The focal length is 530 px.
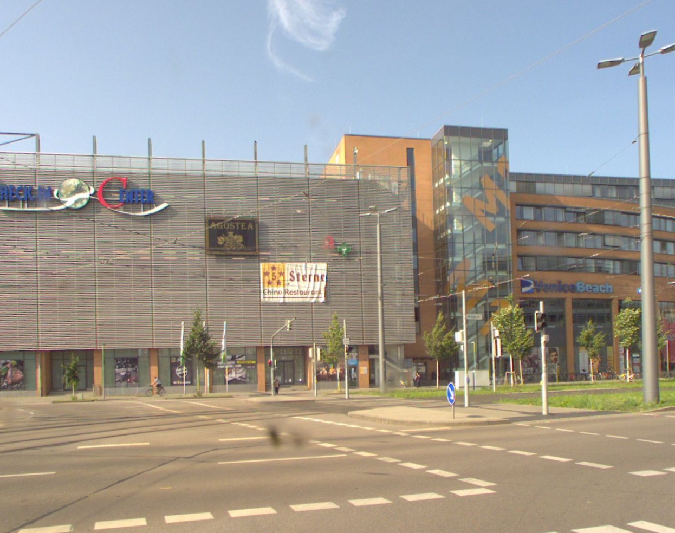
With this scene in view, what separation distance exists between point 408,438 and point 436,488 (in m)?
4.86

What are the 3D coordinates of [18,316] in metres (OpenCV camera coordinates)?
(-30.29, 4.36, 47.00)

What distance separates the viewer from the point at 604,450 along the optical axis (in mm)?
9395

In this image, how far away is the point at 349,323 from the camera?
55.4 meters

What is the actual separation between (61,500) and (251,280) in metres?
48.3

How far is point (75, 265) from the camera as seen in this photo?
49392 mm

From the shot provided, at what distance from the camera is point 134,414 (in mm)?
20145

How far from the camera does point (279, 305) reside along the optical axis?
5366cm

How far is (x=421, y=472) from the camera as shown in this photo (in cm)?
742

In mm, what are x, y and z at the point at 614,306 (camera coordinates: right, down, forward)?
(35564, 5603, 72590)

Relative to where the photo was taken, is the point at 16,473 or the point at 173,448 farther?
the point at 173,448

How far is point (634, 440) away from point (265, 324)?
4451cm

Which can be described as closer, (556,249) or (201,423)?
(201,423)

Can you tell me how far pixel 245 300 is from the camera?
53114mm

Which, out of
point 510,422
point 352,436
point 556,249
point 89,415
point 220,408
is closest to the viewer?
point 352,436

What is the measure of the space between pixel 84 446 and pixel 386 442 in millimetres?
6327

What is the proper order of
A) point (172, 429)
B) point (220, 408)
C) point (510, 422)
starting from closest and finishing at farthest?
point (172, 429) < point (510, 422) < point (220, 408)

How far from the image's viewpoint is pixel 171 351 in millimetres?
50590

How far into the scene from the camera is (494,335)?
33.6 metres

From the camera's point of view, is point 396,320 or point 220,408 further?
point 396,320

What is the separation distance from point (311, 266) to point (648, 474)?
159ft

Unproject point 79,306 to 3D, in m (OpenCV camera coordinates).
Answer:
(-24.99, 3.64, 48.73)

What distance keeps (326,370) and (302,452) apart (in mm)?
45581
